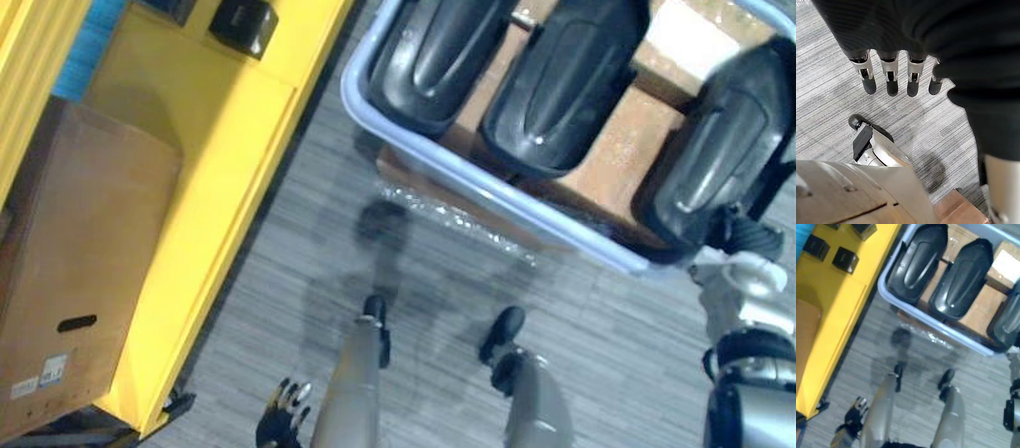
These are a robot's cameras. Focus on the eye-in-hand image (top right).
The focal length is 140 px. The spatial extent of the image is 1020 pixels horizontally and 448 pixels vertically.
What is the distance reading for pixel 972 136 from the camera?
614mm

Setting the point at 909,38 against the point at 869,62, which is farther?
the point at 869,62

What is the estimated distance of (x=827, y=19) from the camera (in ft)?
0.233

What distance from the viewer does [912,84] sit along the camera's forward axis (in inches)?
7.04

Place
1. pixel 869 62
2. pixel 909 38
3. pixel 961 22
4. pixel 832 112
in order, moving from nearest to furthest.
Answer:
pixel 961 22 < pixel 909 38 < pixel 869 62 < pixel 832 112

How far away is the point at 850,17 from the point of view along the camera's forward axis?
2.63 inches

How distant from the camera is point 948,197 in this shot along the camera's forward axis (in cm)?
59.1

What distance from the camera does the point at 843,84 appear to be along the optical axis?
1.629 feet

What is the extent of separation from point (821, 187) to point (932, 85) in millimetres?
138

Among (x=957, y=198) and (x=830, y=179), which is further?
(x=957, y=198)

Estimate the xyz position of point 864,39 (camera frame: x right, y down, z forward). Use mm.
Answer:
(-26, -42, 83)

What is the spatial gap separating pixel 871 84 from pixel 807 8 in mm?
529

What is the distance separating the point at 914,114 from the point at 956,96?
1.612 feet

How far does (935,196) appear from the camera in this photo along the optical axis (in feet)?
1.880

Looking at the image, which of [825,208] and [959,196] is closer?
[825,208]

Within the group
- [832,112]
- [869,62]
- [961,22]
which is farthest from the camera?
[832,112]

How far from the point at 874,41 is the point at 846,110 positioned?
465 mm

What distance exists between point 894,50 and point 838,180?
84 millimetres

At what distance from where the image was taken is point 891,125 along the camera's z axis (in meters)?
0.536

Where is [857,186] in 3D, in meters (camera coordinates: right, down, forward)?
(-0.031, 0.045, 0.084)

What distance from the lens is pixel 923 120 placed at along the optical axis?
56.3 centimetres

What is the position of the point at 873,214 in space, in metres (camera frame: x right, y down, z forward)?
(-0.018, 0.052, 0.070)

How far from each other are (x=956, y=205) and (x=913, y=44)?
2.100 feet
